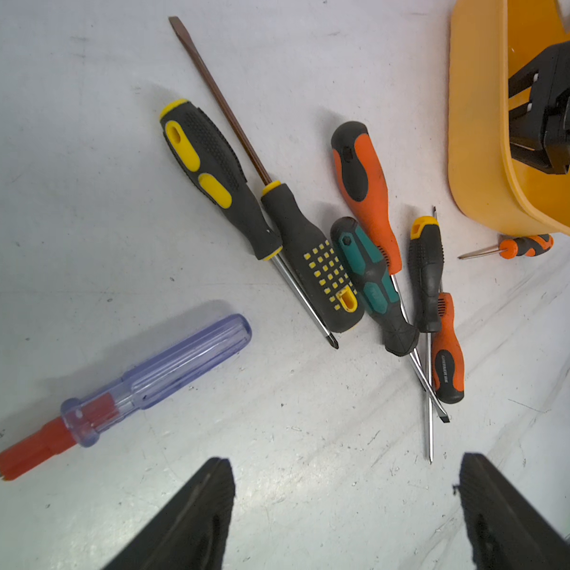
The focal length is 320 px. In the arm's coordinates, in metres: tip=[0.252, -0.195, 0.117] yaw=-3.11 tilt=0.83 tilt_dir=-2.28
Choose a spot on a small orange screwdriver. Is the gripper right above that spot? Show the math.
Small orange screwdriver: at (528, 246)
Going straight down, the gripper lands at: (225, 399)
Offset right in the picture ≈ 0.305 m
Offset up in the picture ≈ 0.112 m
Picture right, in the arm's axes = (cos(yaw), sin(yaw)) = (cos(-3.11), sin(-3.11)) = (-1.000, -0.032)
Picture up, in the arm's axes = (-sin(yaw), cos(yaw)) = (0.032, -1.000)
Move = offset right × picture right + offset up × picture up = 0.305 × (-1.000, -0.032) + 0.112 × (0.032, -1.000) = (-0.301, -0.122) m
New position = tip + move = (0.252, -0.195) + (-0.301, -0.122) = (-0.049, -0.317) m
Distance to move = √((-0.301)² + (-0.122)²) = 0.325 m
Lined up (within 0.02 m)? 0.325 ≥ 0.02, so no
